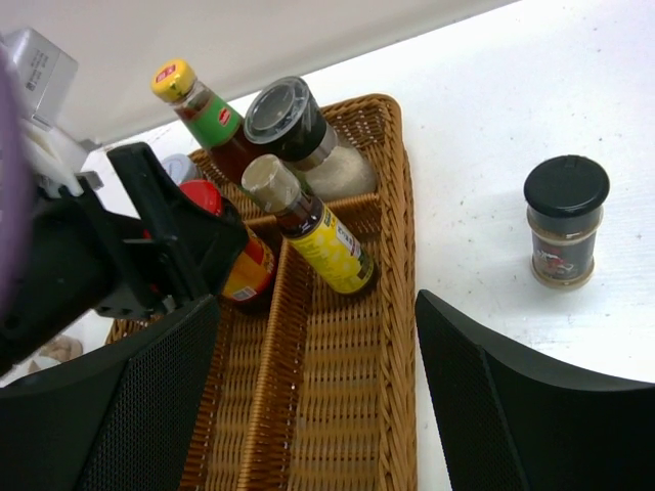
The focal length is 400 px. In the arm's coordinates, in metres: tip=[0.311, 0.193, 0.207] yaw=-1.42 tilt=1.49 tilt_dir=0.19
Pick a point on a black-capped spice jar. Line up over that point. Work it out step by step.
Black-capped spice jar: pixel (567, 188)
Where the gripper would land: (438, 407)
Offset right in the picture ≈ 0.109 m
Offset up in the picture ≈ 0.080 m
Picture right, in the arm's axes = (cos(yaw), sin(yaw)) = (cos(-1.42), sin(-1.42)) = (0.150, -0.989)
Picture up, in the arm's axes = (-sin(yaw), cos(yaw)) = (0.989, 0.150)
Move = offset right · picture right + offset up · picture up = 0.109 · (0.150, -0.989) + 0.080 · (0.989, 0.150) = (0.095, -0.096) m
New position = tip + move = (0.311, 0.193) + (0.095, -0.096) = (0.406, 0.097) m
Length of the move = √(0.095² + (-0.096)²) = 0.135 m
Already lined up (within 0.02 m)? 0.135 ≥ 0.02, so no
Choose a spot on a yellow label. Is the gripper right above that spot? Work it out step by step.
Yellow label: pixel (338, 256)
Where the gripper would land: (438, 407)
Offset right in the picture ≈ -0.041 m
Offset up in the picture ≈ 0.097 m
Picture right, in the arm's axes = (cos(yaw), sin(yaw)) = (cos(-1.42), sin(-1.42)) = (0.150, -0.989)
Picture up, in the arm's axes = (-sin(yaw), cos(yaw)) = (0.989, 0.150)
Move = offset right · picture right + offset up · picture up = -0.041 · (0.150, -0.989) + 0.097 · (0.989, 0.150) = (0.090, 0.055) m
New position = tip + move = (0.311, 0.193) + (0.090, 0.055) = (0.401, 0.248) m
Length of the move = √(0.090² + 0.055²) = 0.105 m
Lined up (within 0.02 m)? 0.105 ≥ 0.02, so no
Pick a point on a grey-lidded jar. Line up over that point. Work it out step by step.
Grey-lidded jar: pixel (285, 122)
Where the gripper would land: (438, 407)
Offset right in the picture ≈ -0.051 m
Offset up in the picture ≈ 0.180 m
Picture right, in the arm's axes = (cos(yaw), sin(yaw)) = (cos(-1.42), sin(-1.42)) = (0.150, -0.989)
Picture up, in the arm's axes = (-sin(yaw), cos(yaw)) = (0.989, 0.150)
Move = offset right · picture right + offset up · picture up = -0.051 · (0.150, -0.989) + 0.180 · (0.989, 0.150) = (0.170, 0.077) m
New position = tip + move = (0.311, 0.193) + (0.170, 0.077) = (0.481, 0.270) m
Length of the move = √(0.170² + 0.077²) = 0.187 m
Already lined up (within 0.02 m)? 0.187 ≥ 0.02, so no
